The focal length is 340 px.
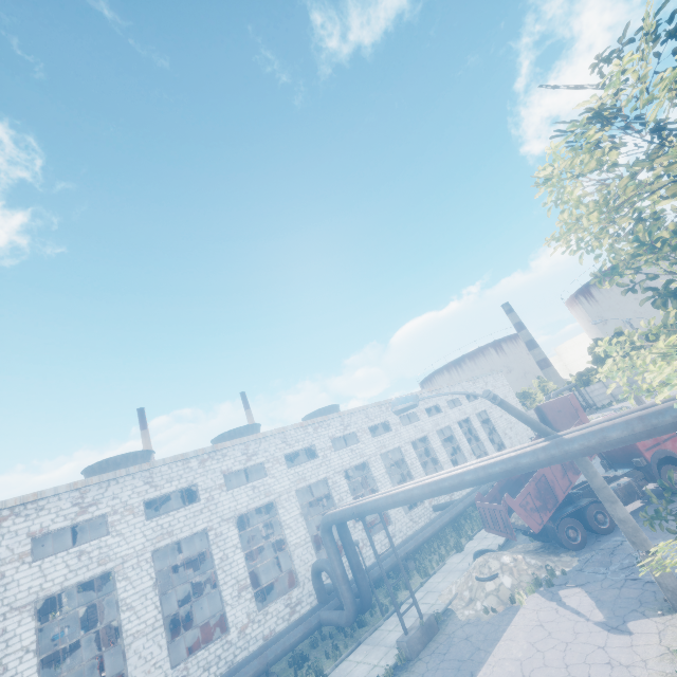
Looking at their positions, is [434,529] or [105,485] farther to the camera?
[434,529]

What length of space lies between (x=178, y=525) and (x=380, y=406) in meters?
19.5

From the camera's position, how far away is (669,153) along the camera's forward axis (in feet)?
14.8

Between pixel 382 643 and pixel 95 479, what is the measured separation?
51.5ft

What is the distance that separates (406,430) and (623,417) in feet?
86.8

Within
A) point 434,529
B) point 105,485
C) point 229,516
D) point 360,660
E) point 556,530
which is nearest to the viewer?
point 360,660

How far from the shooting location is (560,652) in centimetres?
965

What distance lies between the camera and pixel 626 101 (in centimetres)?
372

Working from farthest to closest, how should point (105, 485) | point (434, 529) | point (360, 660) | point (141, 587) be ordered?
1. point (434, 529)
2. point (105, 485)
3. point (141, 587)
4. point (360, 660)

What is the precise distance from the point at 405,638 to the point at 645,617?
756 cm

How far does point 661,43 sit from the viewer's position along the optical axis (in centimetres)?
390

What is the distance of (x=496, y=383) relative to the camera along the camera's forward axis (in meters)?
49.3

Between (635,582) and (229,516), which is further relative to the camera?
(229,516)

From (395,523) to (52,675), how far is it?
2827 cm

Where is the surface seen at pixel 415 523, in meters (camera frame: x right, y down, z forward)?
(6.35, 15.28, 28.02)

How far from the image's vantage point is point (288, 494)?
23.1 m

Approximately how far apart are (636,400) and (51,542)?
42519 millimetres

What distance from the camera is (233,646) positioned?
17375 millimetres

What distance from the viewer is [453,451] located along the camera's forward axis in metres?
48.2

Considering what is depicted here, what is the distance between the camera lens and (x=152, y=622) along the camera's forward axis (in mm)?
16156

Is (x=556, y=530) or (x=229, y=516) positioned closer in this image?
(x=556, y=530)

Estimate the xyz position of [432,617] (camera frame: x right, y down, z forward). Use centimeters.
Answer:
(368, 1097, 1332)

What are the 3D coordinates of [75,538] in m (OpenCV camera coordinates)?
(-22.75, 17.35, 29.30)
